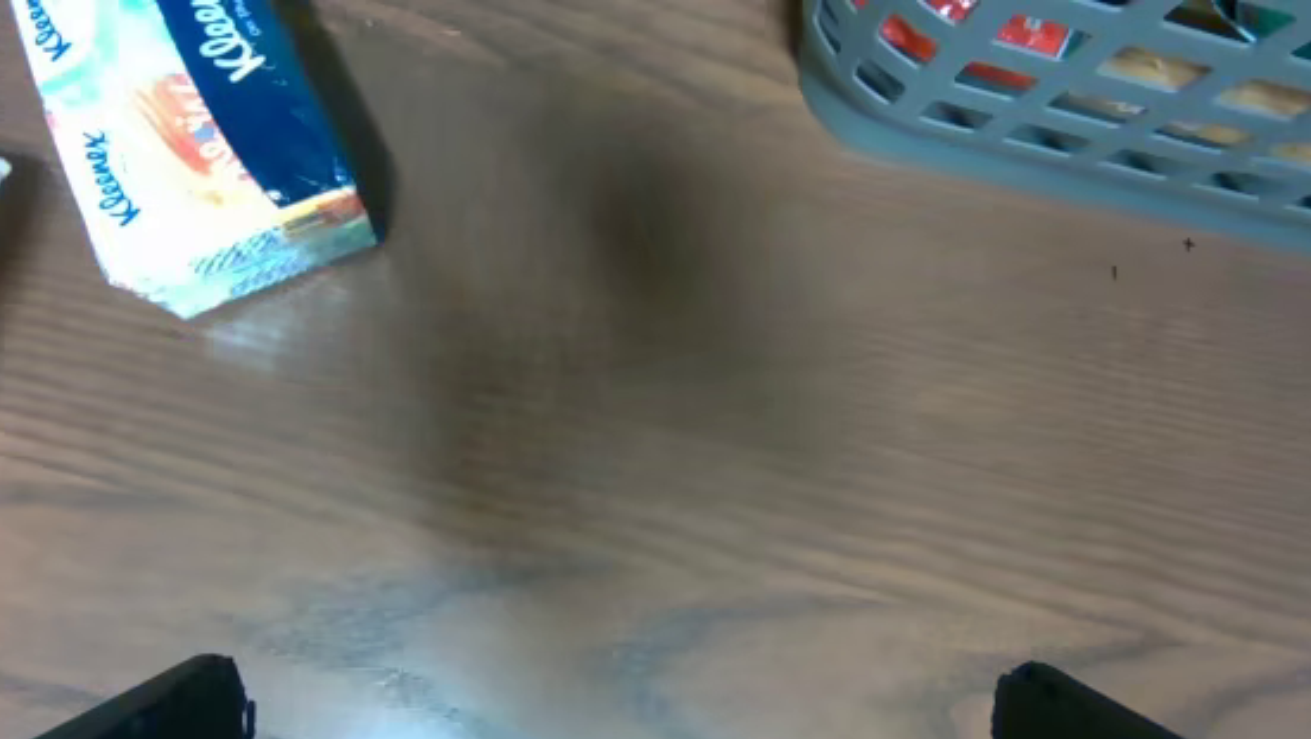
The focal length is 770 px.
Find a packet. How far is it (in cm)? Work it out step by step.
Pixel: (214, 186)
Edge pixels: (65, 172), (305, 82)
Size in the image = √((305 - 65)² + (172 - 82)²) = 256 px
Actual size ≈ 7.2 cm
Distance = focal length · actual size / size in the image = 770 · 7.2 / 256 = 21.7 cm
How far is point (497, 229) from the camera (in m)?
0.286
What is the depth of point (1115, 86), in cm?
22.4
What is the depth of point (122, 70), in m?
0.220
